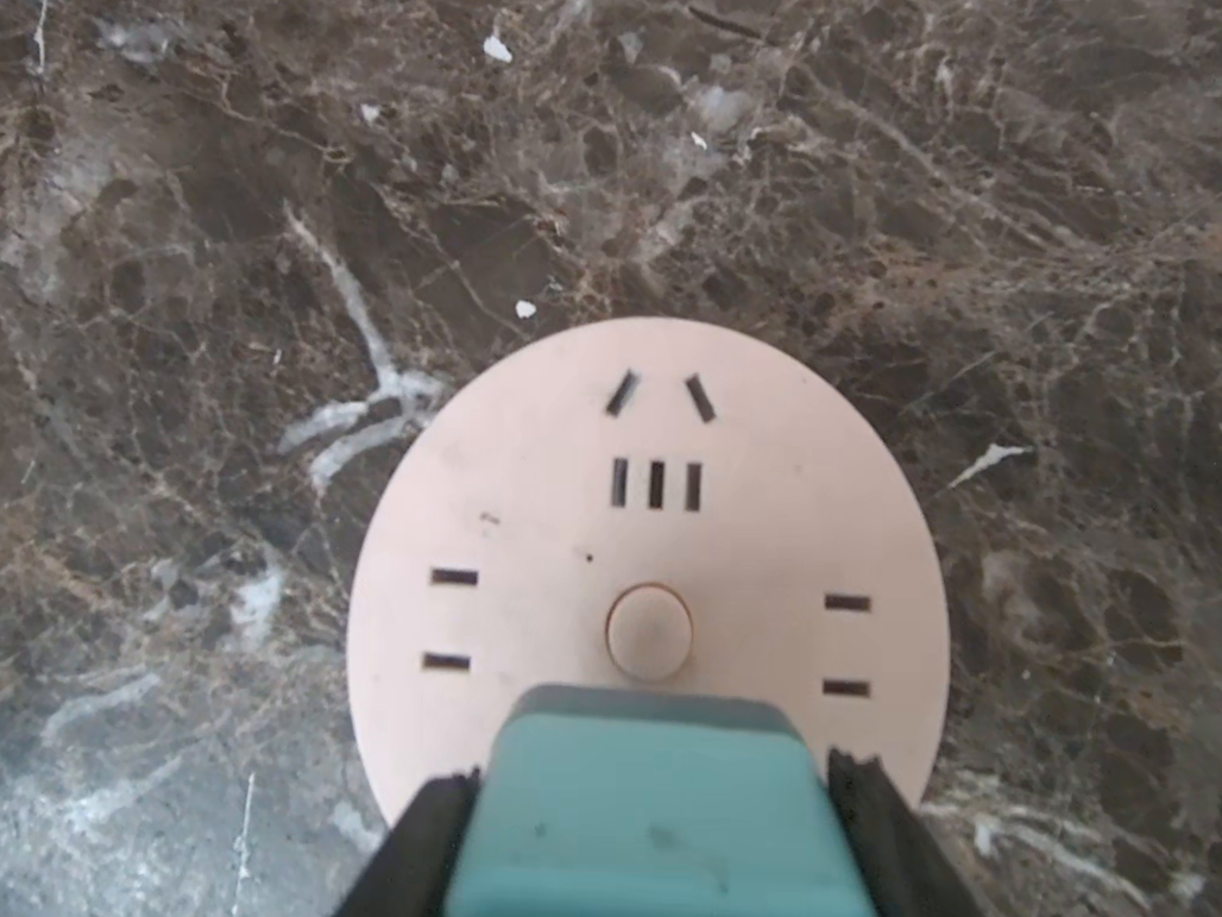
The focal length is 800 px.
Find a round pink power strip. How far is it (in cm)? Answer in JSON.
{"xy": [649, 516], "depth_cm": 13.5}
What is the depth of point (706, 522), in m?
0.14
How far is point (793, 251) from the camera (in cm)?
17.3
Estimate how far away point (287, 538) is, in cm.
16.3
